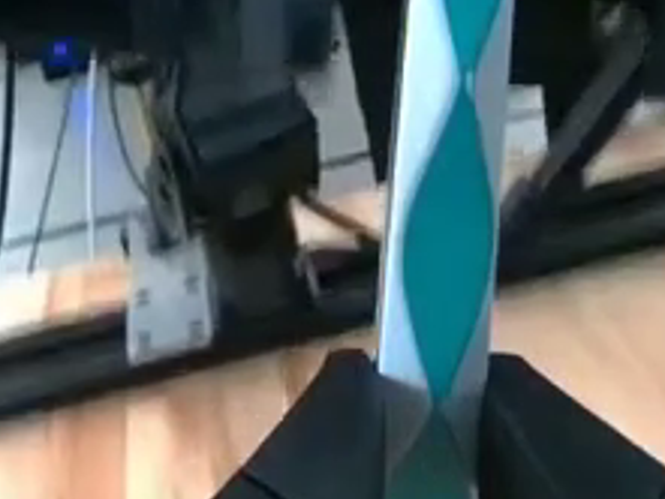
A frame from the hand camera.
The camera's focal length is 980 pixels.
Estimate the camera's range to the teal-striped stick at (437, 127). Depth: 8.9cm.
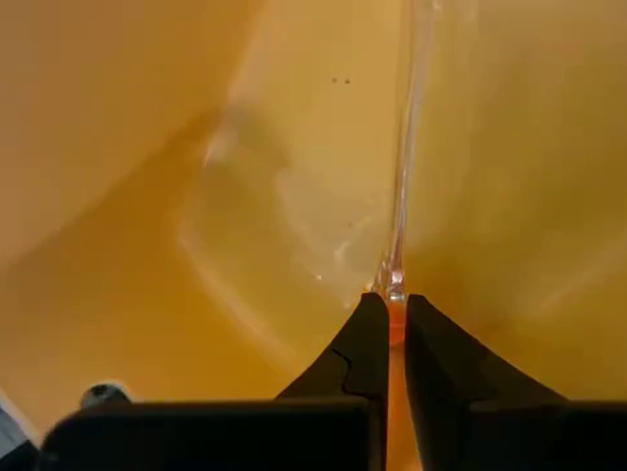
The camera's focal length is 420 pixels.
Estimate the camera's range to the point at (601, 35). Depth: 8.6cm.
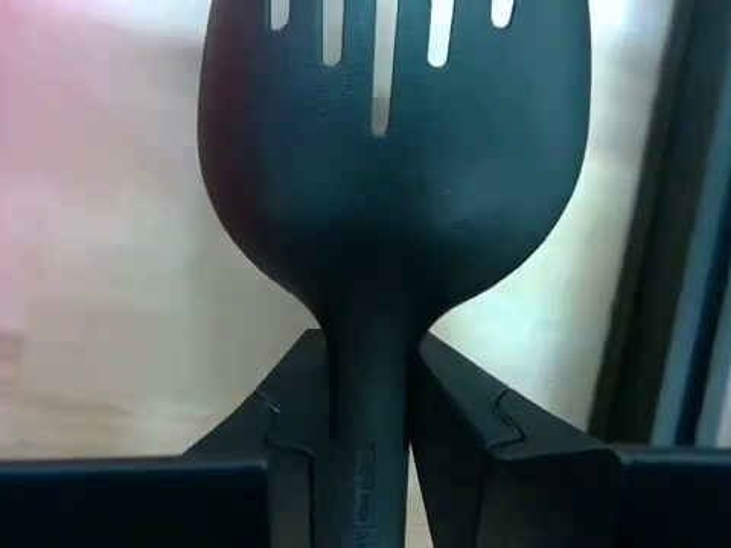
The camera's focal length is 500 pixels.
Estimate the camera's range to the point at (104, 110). Depth: 10.7cm.
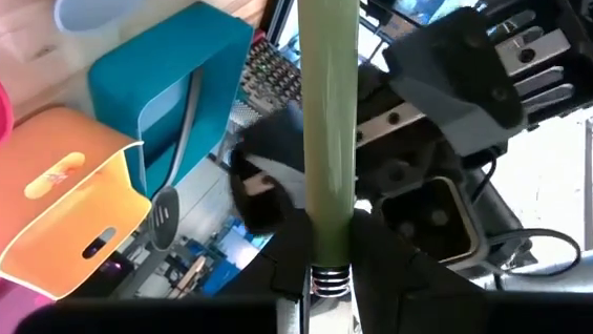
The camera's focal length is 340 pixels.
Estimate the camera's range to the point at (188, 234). Depth: 463.3cm.
